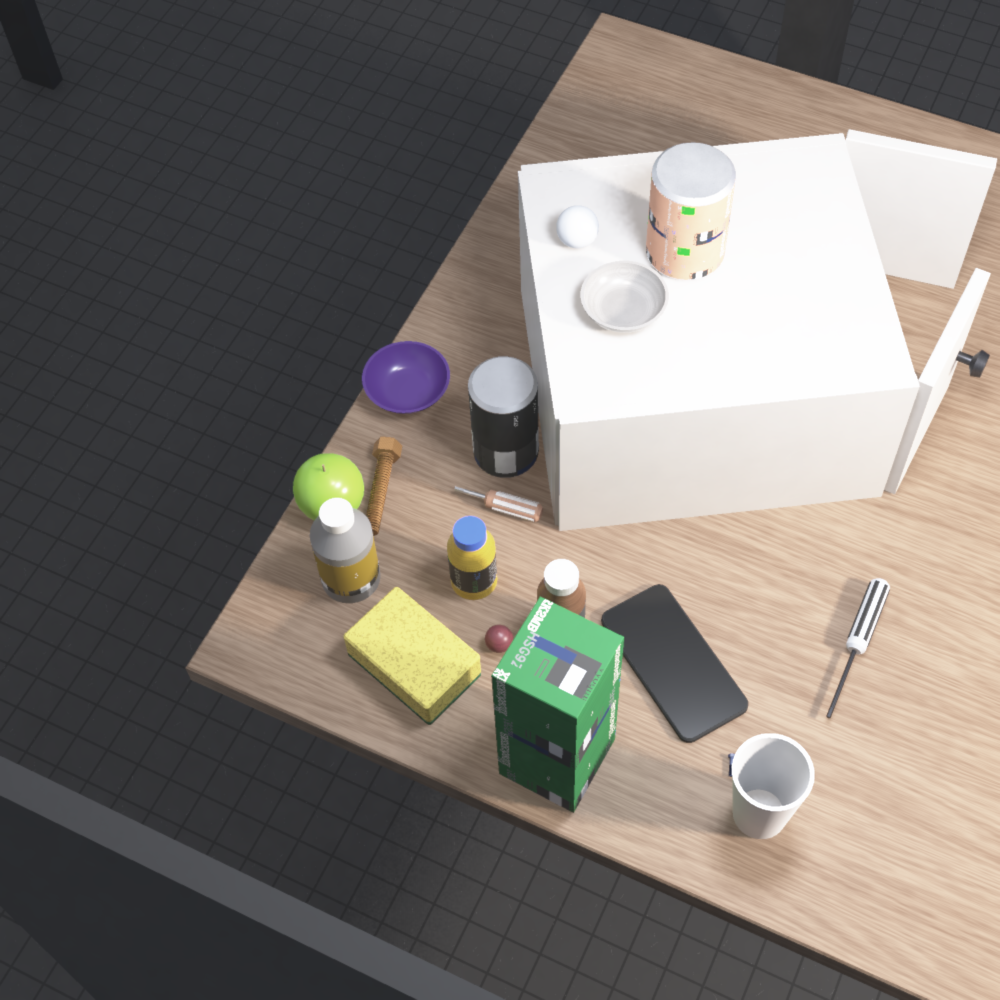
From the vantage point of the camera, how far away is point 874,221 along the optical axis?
1.62 metres

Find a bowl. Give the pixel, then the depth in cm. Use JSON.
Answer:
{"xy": [406, 377], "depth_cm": 162.7}

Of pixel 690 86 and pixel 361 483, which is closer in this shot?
pixel 361 483

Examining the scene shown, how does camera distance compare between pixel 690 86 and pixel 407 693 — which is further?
pixel 690 86

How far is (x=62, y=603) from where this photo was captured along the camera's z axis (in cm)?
254.8

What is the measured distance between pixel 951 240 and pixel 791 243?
0.779 feet

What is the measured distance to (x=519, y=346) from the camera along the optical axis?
5.410ft

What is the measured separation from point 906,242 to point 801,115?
0.26m

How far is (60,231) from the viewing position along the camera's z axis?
2961 mm

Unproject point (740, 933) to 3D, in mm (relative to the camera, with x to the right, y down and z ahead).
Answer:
(344, 620, 2239)

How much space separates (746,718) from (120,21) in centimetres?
240.9

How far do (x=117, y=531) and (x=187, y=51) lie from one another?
1.14 meters

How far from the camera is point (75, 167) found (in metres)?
3.05

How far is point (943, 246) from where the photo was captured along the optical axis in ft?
5.32

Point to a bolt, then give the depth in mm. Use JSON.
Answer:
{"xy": [385, 459], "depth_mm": 1557}

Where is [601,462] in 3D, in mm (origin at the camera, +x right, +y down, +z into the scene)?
(93, -34, 1432)

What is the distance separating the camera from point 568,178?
1.52 metres

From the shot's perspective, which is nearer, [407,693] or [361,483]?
[407,693]

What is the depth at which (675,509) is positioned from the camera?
1.52 meters
